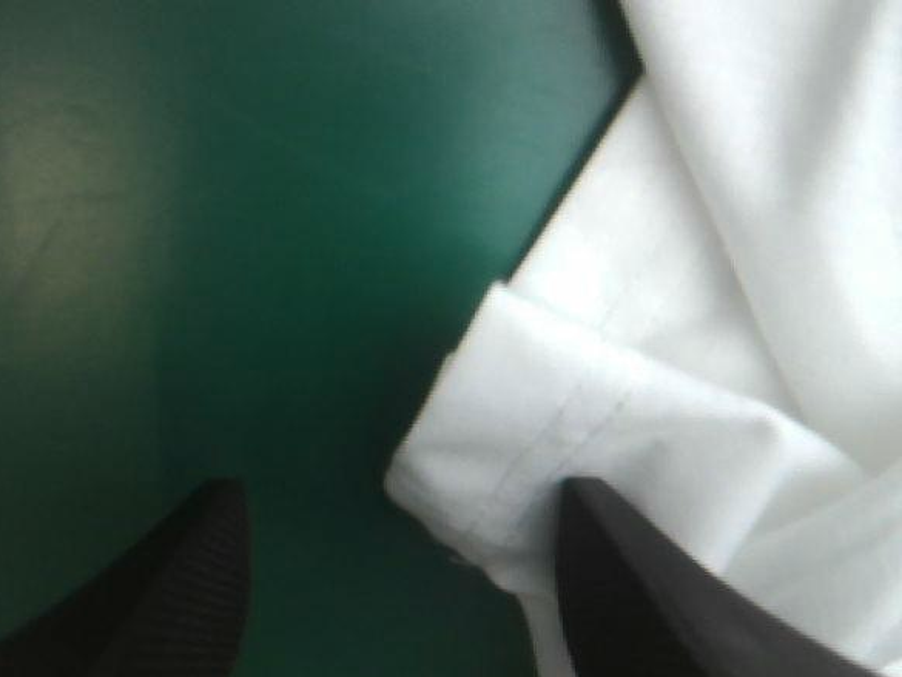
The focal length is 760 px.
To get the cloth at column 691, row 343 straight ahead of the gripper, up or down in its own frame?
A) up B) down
A) up
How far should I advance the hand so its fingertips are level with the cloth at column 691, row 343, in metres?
0.017 metres
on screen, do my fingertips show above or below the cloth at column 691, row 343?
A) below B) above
A) below
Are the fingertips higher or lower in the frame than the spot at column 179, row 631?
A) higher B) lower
A) higher
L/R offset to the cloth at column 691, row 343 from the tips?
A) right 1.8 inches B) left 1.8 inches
A) right 1.8 inches
